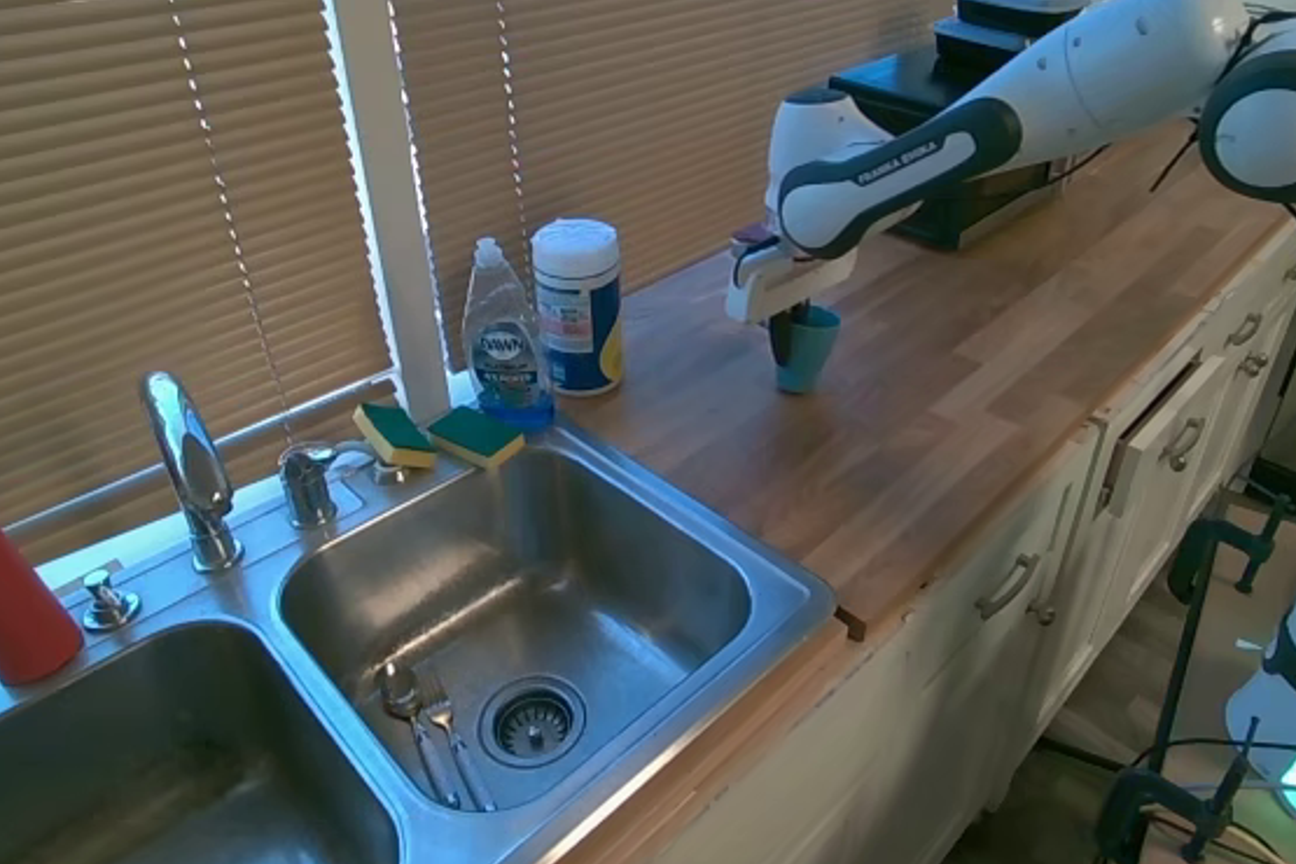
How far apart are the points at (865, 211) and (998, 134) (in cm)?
14.0
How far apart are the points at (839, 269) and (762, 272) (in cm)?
14.8
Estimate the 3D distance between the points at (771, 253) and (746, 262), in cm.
4.1
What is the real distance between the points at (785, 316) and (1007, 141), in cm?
39.9
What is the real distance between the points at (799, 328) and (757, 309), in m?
0.11
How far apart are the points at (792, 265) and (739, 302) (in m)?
0.08
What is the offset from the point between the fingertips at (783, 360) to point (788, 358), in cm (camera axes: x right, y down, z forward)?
0.4, -0.3, -1.6
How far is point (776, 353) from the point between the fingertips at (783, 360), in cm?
1.8
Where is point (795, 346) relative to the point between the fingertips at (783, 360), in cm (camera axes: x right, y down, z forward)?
1.2, -1.8, -1.7
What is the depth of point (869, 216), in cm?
88.2
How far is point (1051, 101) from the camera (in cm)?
77.5
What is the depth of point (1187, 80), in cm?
71.4
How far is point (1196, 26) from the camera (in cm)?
69.4
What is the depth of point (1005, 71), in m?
0.80
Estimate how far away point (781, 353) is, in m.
1.18
